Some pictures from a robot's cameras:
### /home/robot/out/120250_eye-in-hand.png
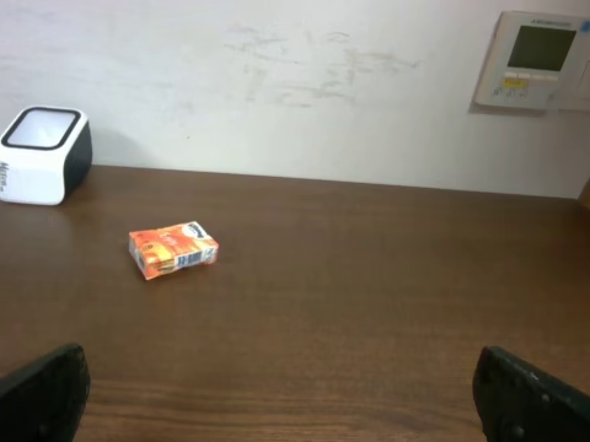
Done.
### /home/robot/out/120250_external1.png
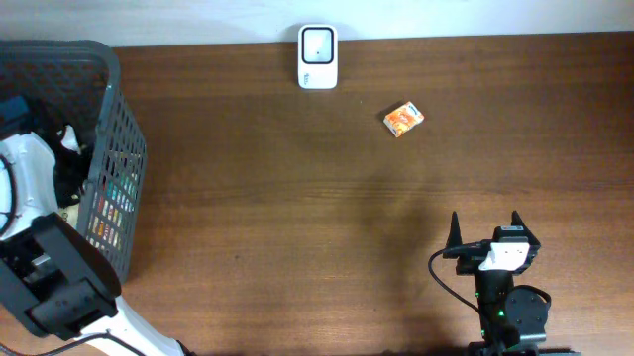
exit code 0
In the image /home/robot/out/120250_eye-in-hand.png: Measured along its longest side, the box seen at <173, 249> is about 8.2 centimetres.
